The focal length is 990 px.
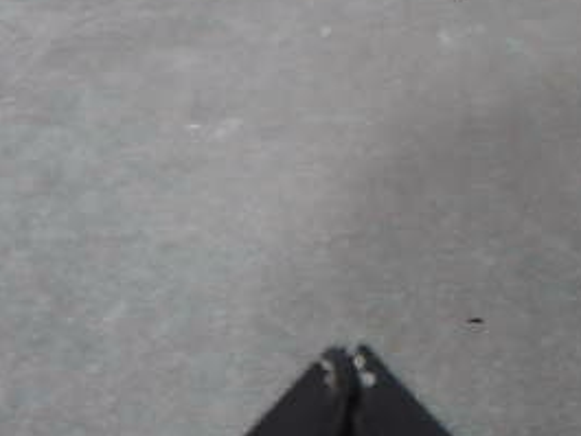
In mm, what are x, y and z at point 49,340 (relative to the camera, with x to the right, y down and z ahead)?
(-75, 38, 318)

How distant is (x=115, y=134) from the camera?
41.8 cm

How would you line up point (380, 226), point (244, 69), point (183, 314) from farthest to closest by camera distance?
point (244, 69), point (380, 226), point (183, 314)

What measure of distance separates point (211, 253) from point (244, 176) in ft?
0.157

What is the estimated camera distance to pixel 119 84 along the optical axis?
45.6 centimetres

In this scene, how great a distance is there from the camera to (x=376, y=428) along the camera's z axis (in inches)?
4.14

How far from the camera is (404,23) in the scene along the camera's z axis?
1.562ft

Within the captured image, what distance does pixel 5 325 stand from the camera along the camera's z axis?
327 millimetres

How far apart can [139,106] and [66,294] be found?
4.92 inches

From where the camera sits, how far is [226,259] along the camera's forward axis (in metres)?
0.341

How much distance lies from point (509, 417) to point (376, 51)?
0.227 m

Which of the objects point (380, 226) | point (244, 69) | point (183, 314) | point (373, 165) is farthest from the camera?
point (244, 69)

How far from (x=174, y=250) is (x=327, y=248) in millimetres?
54

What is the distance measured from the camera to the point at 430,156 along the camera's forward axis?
1.239 ft

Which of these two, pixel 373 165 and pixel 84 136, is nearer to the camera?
pixel 373 165

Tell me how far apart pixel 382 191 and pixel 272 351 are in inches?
3.46

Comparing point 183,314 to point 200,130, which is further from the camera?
point 200,130

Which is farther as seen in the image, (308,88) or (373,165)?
(308,88)

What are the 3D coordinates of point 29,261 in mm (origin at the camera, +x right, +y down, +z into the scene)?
(-90, 15, 353)

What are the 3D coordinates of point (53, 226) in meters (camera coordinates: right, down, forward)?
(-0.086, 0.003, 0.369)

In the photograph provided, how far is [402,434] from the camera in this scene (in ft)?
0.338

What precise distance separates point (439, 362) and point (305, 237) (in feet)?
0.249

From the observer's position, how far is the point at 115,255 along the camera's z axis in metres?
0.351
